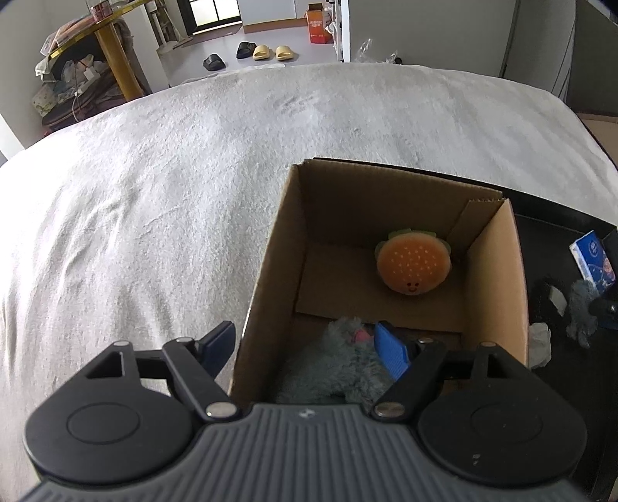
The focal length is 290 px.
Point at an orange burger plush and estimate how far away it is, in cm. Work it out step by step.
Position in the image: (413, 265)
Endpoints: (411, 230), (414, 295)
Apparent size = sqrt((414 - 411)**2 + (295 - 230)**2) = 65 px
True size ~ 4.6 cm
Depth = focal length * true size / apparent size = 290 * 4.6 / 65 = 20.5 cm
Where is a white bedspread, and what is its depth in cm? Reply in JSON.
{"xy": [154, 192], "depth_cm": 32.8}
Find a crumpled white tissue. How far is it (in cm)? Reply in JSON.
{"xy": [541, 343], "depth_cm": 16.4}
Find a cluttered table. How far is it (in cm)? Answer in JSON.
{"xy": [111, 56], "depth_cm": 62.8}
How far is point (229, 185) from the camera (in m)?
0.309
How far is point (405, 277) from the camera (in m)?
0.190
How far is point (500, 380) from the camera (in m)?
0.060
